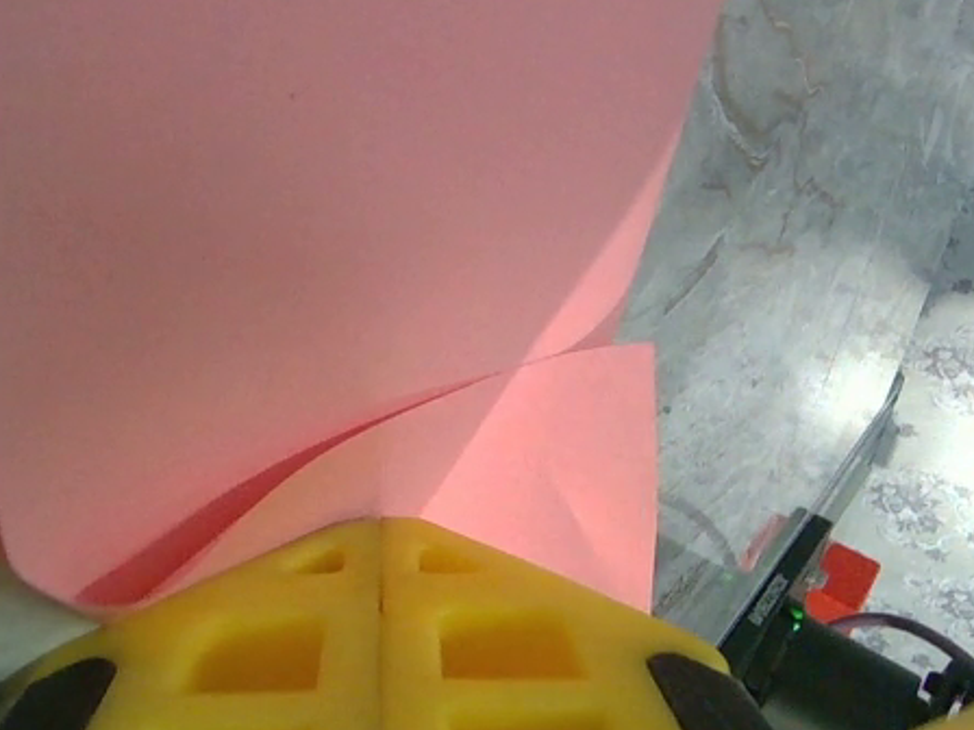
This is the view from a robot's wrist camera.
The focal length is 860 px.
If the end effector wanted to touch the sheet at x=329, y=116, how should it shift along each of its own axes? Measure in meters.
0.004 meters to the left; 0.052 meters up; 0.003 meters back
